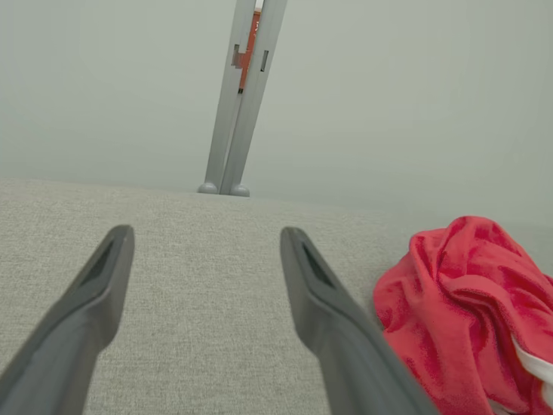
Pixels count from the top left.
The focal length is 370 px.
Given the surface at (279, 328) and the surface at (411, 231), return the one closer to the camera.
the surface at (279, 328)
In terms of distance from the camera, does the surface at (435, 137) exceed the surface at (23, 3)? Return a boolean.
true
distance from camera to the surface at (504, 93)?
0.842m
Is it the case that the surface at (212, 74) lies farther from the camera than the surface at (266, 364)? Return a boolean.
true
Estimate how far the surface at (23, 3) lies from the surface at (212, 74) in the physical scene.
0.316m
